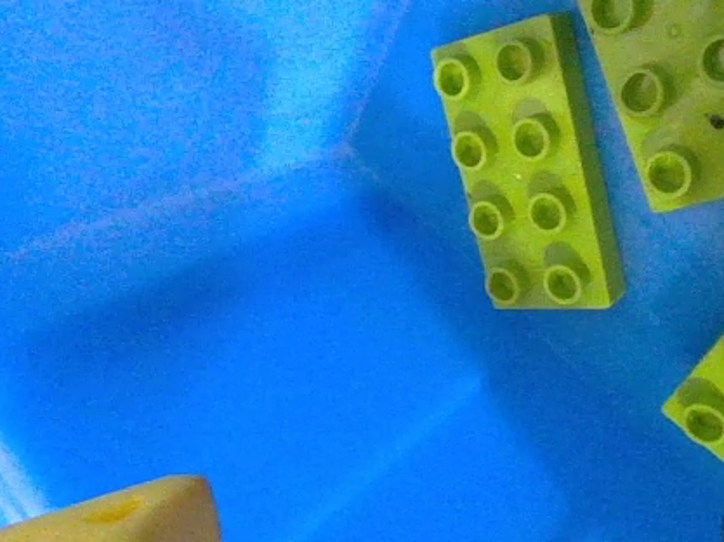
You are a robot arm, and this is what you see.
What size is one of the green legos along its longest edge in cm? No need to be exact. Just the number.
6

